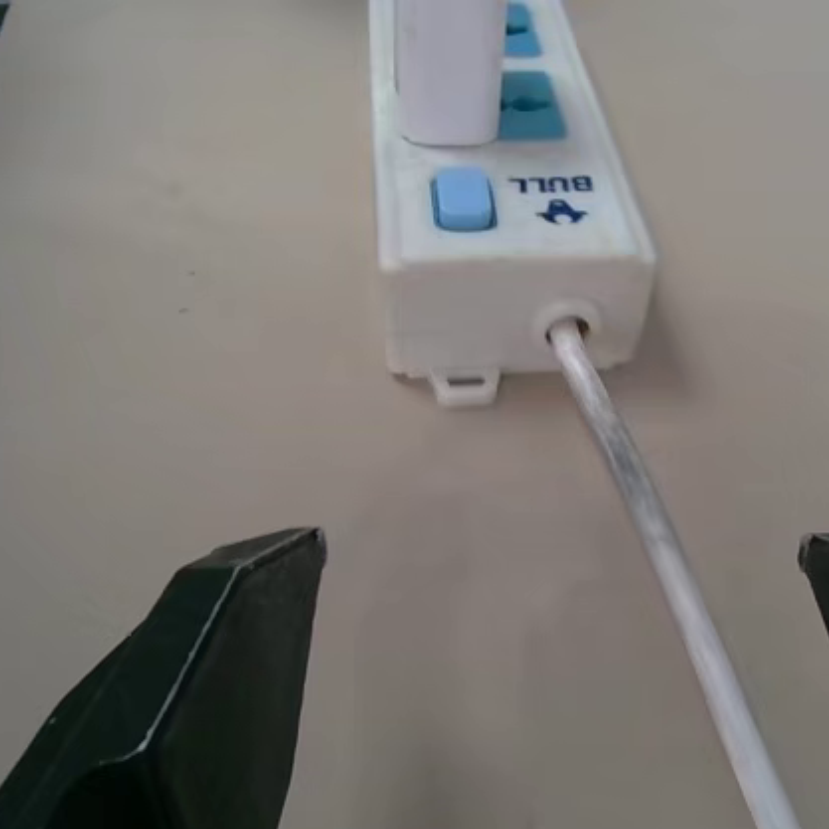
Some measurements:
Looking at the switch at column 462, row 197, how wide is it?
1.4 centimetres
